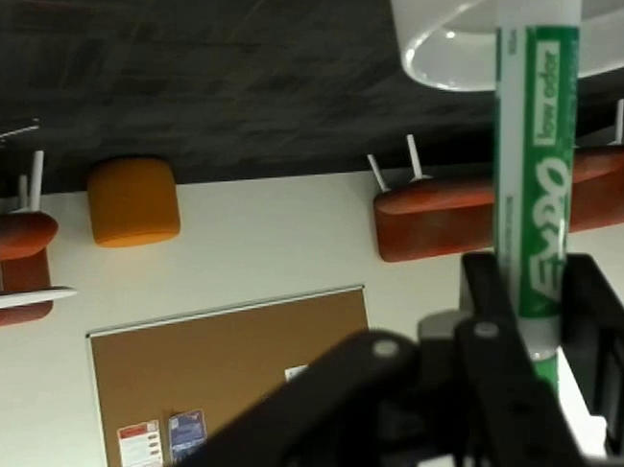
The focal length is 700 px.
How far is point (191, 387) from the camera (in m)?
4.09
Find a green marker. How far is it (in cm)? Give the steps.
Location: (537, 165)
Opposite edges: (496, 172), (571, 176)
Size in the image = sqrt((571 - 496)^2 + (176 - 172)^2) = 75 px
Real size: about 1.6 cm
Distance from the camera = focal length * real size / size in the image = 700 * 1.6 / 75 = 14.9 cm
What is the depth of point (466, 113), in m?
3.95
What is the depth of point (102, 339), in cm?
392.4
